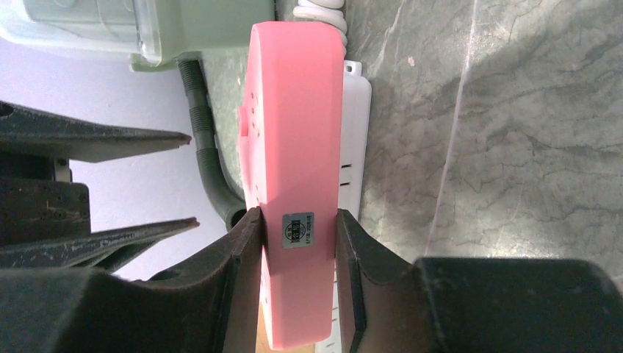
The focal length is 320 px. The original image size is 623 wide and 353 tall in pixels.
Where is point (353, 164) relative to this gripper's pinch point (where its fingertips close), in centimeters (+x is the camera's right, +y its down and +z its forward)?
(2.9, -2.6, 6.1)

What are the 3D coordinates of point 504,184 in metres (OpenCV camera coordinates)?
(0.077, 0.004, 0.131)

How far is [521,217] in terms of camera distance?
12.7cm

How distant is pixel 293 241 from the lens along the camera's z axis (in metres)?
0.133

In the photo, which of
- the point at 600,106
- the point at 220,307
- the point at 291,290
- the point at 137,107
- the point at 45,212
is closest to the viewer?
the point at 220,307

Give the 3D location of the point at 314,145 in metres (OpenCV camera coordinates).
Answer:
(-0.001, -0.011, 0.120)

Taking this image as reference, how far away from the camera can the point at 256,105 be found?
0.398ft

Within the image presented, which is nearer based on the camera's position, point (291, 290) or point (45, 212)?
point (291, 290)

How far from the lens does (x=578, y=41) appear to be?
0.332 ft

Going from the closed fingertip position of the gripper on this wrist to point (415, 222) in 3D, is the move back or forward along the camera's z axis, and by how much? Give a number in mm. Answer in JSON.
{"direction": "forward", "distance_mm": 33}

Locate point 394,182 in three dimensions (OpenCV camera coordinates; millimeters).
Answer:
(47, 5, 193)

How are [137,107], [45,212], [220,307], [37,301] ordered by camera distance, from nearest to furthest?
1. [37,301]
2. [220,307]
3. [45,212]
4. [137,107]

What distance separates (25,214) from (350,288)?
18.4 centimetres

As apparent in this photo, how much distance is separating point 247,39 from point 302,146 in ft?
0.709

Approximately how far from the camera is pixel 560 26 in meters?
0.105

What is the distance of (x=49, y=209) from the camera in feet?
0.590

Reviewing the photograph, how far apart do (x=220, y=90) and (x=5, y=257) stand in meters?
0.505

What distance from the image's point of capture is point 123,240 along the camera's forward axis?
0.156m

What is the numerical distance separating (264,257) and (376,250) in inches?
2.43

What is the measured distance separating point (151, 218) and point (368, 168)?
2.156 ft

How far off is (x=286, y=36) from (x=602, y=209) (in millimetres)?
119

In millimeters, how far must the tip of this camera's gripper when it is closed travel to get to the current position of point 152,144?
95

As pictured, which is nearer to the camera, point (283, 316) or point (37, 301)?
point (37, 301)

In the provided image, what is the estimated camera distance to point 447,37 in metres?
0.144

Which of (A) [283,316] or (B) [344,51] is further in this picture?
(B) [344,51]

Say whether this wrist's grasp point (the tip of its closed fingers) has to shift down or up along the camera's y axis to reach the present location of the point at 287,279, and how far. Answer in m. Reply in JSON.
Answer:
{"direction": "down", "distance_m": 0.027}

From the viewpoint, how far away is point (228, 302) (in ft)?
0.259
